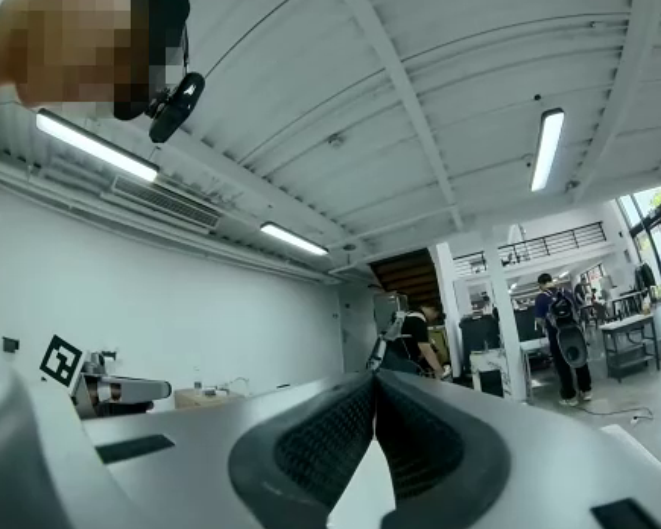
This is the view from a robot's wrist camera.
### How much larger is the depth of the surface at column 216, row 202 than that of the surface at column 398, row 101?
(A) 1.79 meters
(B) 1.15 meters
(B)

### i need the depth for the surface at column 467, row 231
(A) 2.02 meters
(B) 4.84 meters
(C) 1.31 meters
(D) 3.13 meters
(D)

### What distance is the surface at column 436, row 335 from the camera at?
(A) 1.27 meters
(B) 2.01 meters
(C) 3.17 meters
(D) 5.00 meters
(C)

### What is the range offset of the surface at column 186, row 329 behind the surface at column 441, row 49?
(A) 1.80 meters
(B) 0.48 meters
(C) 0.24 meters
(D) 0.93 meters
(A)

